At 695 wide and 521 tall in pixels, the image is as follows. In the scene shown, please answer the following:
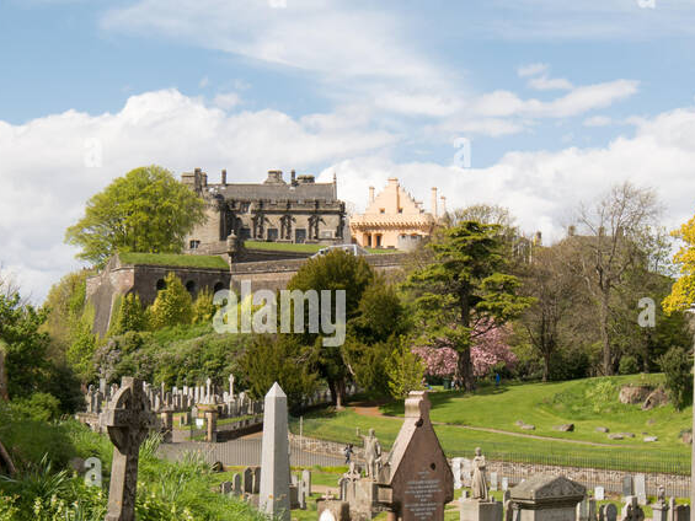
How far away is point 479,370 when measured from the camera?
61.3m

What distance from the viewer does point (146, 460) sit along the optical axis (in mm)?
14947

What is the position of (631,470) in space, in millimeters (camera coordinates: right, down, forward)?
(8781, 6512, 33663)

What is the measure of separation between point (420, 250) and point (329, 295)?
13.6 metres

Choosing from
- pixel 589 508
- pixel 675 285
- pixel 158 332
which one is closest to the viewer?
pixel 589 508

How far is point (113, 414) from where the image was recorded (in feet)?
34.3

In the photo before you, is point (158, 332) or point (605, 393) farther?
point (158, 332)

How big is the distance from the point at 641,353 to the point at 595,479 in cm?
2416

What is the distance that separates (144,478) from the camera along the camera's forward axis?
13.8 metres

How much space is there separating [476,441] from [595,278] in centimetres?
2120

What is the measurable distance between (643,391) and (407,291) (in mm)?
16773

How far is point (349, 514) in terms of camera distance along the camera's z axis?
21219mm

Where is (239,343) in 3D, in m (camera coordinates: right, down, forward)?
(-5.88, 4.51, 58.37)

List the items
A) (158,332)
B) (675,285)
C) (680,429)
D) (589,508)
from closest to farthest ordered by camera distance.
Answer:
(589,508) < (680,429) < (675,285) < (158,332)

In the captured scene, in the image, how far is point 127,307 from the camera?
70.5 m

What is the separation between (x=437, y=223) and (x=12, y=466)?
57.8m

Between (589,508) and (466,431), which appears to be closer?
(589,508)

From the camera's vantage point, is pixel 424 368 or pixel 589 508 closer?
pixel 589 508

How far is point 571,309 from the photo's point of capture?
202 ft

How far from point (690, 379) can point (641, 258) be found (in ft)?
50.1

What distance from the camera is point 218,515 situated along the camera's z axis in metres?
13.6

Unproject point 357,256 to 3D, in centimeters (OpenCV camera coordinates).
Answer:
(57, -21, 6755)

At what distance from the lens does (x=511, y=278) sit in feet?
182
